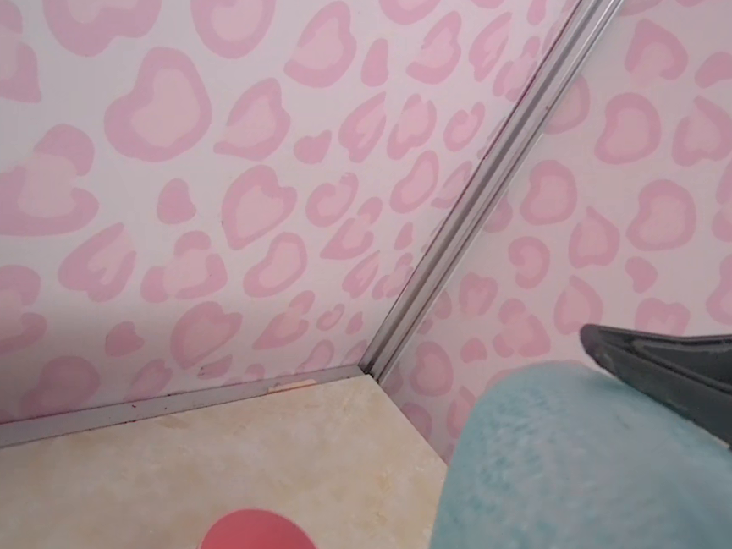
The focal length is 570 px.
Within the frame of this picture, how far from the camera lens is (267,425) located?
0.574 meters

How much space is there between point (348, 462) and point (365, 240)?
0.224 meters

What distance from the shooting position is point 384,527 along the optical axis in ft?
1.759

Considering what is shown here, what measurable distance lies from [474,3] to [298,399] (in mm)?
412

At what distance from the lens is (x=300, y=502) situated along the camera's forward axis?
0.511 meters

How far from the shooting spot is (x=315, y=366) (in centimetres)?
71.7

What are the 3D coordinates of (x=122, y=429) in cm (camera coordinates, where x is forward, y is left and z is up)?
(48.3, 20.1, -12.3)

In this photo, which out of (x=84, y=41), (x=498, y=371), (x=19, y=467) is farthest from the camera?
(x=498, y=371)

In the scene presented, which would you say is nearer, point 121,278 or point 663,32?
point 121,278

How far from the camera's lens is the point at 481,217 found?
2.324ft

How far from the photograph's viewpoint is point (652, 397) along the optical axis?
0.130 metres

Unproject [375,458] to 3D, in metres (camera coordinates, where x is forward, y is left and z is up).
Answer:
(0.614, -0.012, -0.193)

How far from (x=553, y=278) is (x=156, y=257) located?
1.433 feet

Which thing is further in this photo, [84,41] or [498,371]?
[498,371]

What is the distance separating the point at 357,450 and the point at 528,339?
244 mm

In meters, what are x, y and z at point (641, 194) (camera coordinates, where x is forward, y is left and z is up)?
(0.609, -0.304, 0.081)

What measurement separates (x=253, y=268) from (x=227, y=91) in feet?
0.550

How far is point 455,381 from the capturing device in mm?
741

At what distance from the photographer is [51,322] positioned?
436 millimetres

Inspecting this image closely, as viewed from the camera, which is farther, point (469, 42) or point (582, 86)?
point (582, 86)

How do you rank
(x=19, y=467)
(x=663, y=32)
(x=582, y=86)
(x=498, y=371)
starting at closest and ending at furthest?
(x=19, y=467)
(x=663, y=32)
(x=582, y=86)
(x=498, y=371)

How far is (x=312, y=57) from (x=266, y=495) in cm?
34.4

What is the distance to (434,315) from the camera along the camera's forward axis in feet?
2.495
